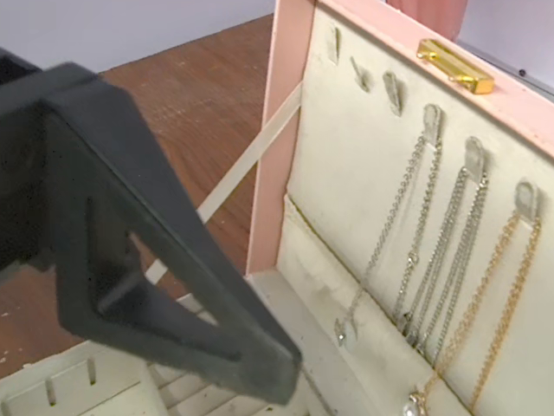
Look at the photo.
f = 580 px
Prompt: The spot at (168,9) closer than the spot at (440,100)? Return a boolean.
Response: false

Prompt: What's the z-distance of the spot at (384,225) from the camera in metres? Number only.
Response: 0.266

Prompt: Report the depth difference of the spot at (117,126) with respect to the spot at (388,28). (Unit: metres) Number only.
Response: -0.083

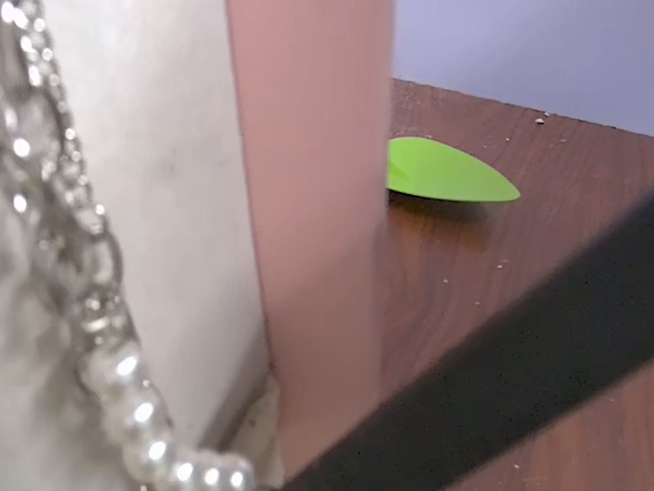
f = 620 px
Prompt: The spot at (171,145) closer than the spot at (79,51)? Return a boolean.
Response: false

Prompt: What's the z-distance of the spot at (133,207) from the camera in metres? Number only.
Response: 0.087

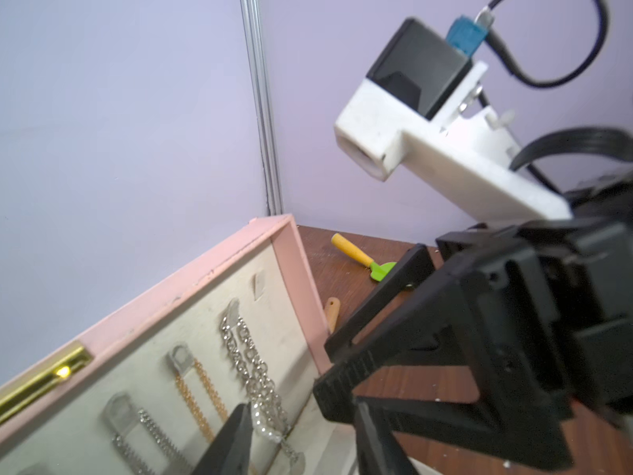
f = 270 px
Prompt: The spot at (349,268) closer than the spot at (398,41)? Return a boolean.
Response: false

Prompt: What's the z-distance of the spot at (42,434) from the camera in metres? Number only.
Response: 0.074

